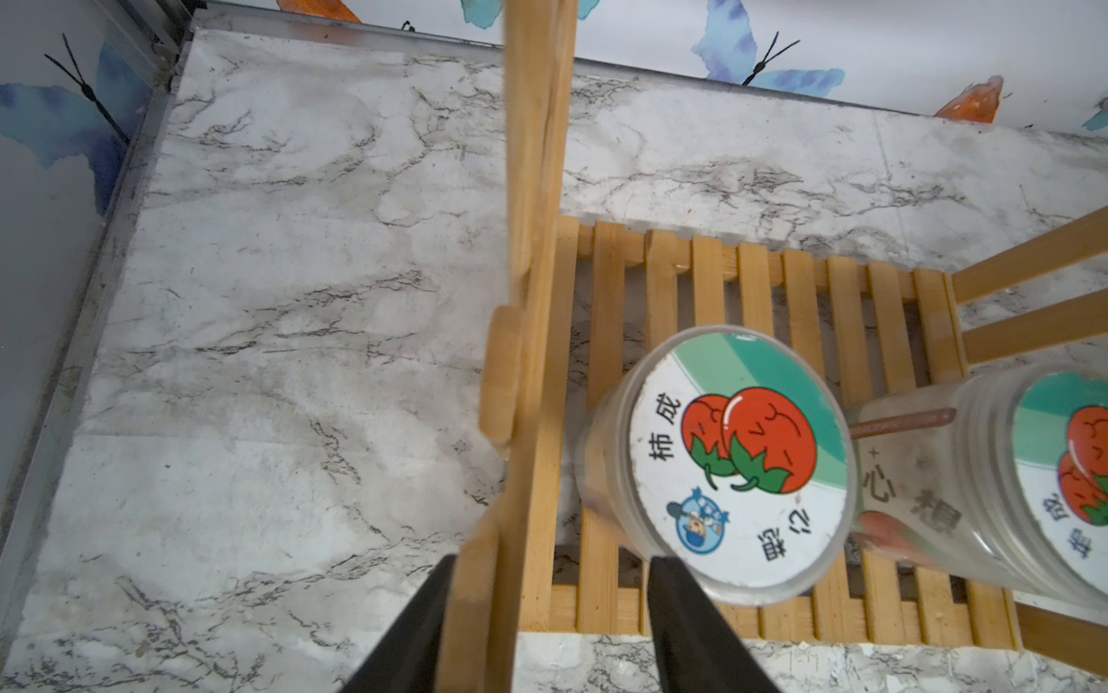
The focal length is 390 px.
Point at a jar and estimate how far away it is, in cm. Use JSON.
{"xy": [717, 470], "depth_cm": 11.9}
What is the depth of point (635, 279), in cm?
25.5
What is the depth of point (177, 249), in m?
0.224
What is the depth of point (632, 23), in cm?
28.4
